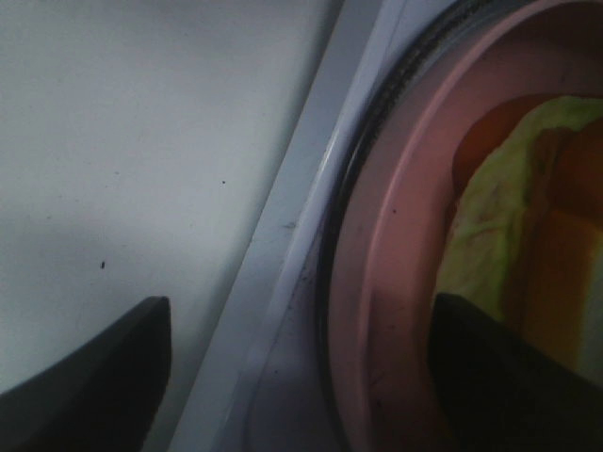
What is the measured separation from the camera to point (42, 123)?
0.515 feet

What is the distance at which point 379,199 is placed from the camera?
12.1 centimetres

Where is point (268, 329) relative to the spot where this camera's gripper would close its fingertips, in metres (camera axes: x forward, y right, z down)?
(0.034, -0.011, 0.008)

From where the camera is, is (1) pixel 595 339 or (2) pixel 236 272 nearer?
(1) pixel 595 339

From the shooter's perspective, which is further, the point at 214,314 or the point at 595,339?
the point at 214,314

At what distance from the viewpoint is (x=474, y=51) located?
127 mm

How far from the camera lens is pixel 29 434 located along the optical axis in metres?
0.062

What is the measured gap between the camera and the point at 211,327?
0.197 meters

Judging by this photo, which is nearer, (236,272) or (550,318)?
(550,318)

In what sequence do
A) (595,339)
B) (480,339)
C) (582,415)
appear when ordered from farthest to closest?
(595,339)
(480,339)
(582,415)

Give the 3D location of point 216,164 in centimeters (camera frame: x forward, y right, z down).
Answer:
(18.8, -3.4, -1.7)

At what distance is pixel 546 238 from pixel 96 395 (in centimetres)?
13.9

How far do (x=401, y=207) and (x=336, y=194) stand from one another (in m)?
0.024

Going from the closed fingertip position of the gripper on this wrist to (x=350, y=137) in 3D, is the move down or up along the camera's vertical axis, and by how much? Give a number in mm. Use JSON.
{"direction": "up", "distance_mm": 55}

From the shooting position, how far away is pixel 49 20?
0.502 feet

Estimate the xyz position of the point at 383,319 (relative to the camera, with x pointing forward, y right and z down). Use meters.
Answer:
(0.162, 0.028, 0.038)

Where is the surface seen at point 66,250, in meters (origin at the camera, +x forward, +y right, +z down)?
(0.167, -0.083, 0.015)

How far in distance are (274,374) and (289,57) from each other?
12.4 centimetres

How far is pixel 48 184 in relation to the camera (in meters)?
0.161

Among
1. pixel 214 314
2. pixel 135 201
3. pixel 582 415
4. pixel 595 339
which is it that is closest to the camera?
pixel 582 415

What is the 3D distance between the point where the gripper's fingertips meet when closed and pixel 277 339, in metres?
0.039

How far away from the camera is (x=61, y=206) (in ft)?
0.537

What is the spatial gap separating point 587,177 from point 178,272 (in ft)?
0.485

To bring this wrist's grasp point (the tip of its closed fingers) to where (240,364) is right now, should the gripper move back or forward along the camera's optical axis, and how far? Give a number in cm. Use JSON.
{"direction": "forward", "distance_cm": 3.2}

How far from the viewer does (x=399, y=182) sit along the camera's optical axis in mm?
119

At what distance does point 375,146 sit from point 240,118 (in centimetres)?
7.2

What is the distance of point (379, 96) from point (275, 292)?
0.240ft
